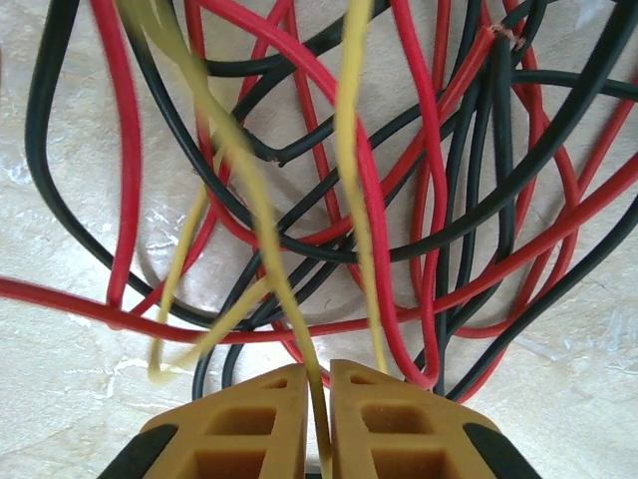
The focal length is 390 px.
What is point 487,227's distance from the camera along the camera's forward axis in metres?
0.118

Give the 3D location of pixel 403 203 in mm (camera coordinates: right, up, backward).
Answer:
(25, 10, -115)

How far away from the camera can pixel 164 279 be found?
0.114 metres

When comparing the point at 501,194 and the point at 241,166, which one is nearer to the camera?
the point at 501,194

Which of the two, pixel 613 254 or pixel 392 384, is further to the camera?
pixel 613 254

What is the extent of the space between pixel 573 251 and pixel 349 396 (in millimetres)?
92

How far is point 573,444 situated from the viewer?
13.9 cm

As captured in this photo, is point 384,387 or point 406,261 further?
point 406,261

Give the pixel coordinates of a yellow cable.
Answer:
(259, 220)

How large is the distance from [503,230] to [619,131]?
0.049m

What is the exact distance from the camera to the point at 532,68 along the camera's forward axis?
0.343ft

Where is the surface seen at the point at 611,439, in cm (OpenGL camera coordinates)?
(10.5, -7.2, -13.9)

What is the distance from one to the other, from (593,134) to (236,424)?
0.400 feet

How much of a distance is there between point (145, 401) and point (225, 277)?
0.051 metres

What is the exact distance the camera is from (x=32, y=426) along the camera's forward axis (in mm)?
126

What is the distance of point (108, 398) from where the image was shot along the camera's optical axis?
12.5cm

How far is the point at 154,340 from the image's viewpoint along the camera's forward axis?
0.121m

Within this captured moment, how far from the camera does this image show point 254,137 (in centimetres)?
10.0
